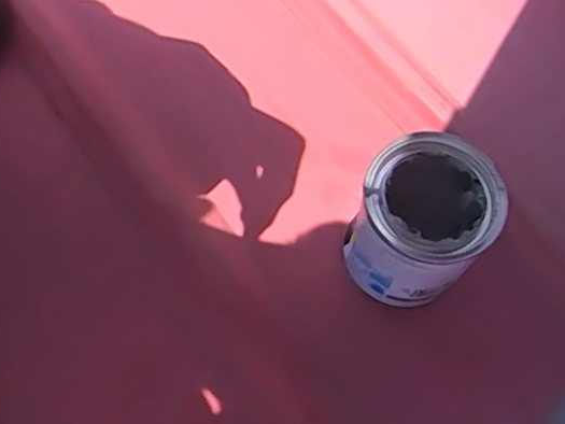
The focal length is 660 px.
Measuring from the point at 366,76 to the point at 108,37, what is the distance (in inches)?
8.37

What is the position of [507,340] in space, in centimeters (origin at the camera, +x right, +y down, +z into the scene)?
(15.7, 9.0, 46.0)

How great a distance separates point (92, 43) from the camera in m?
0.529

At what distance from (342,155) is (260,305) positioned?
13.8 centimetres

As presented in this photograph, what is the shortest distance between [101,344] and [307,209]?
0.176 m

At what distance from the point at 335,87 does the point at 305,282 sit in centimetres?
16.7

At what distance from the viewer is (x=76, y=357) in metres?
0.449

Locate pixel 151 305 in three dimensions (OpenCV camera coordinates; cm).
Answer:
(-9.2, 6.5, 45.9)

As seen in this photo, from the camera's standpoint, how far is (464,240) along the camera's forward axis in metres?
0.378

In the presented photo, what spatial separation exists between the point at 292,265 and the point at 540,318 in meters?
0.180

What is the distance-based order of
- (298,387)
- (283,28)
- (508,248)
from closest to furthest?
(298,387)
(508,248)
(283,28)

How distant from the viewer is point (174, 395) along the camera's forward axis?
1.446 ft

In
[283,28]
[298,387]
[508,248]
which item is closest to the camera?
[298,387]

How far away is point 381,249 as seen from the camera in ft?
1.269

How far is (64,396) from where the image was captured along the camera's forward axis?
1.437ft

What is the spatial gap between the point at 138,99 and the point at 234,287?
0.568ft

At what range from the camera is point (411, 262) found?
0.377 meters

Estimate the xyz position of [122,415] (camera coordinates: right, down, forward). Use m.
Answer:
(-0.106, 0.135, 0.436)

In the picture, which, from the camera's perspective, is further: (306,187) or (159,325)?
(306,187)

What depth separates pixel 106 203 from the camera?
18.84 inches

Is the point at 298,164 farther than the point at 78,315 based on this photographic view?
Yes

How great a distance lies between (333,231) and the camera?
48.4 centimetres

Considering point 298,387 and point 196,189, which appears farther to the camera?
point 196,189
